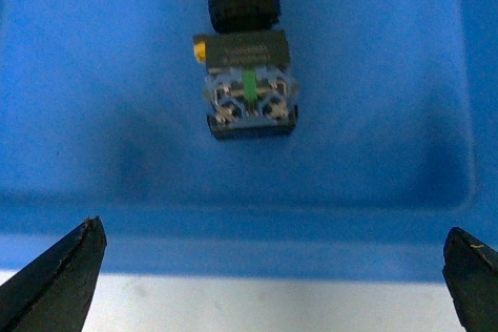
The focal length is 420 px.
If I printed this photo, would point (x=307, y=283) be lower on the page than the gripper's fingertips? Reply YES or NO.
YES.
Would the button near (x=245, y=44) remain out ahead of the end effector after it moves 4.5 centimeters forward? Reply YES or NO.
YES
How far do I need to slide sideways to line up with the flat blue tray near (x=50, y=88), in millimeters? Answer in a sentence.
The arm's lateral step to align the jaws with the flat blue tray near (x=50, y=88) is 96 millimeters left.
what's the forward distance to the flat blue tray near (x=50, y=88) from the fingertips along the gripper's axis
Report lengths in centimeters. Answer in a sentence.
Along the gripper's pointing direction, the flat blue tray near (x=50, y=88) lies ahead of the fingertips by 11 centimeters.
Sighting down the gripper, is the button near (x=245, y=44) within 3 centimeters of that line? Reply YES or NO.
YES
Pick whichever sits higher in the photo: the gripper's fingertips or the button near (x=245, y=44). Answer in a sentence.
The button near (x=245, y=44) is higher in the photo.
